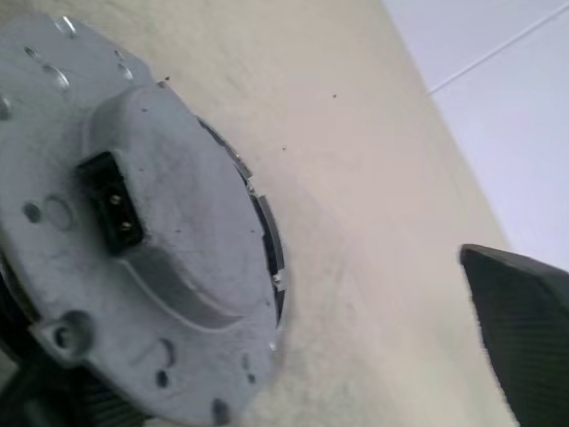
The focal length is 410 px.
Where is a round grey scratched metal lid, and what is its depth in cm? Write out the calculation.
Location: (171, 318)
Edge pixels: (30, 16), (213, 425)
Apparent span = √((213 − 30)² + (425 − 16)²) = 448 px
Actual span ≈ 8.2 cm
Depth = focal length × actual span ÷ apparent span = 410 × 8.2 ÷ 448 = 7.5 cm
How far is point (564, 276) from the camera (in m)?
0.069
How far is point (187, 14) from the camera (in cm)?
21.1
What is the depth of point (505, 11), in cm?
58.0
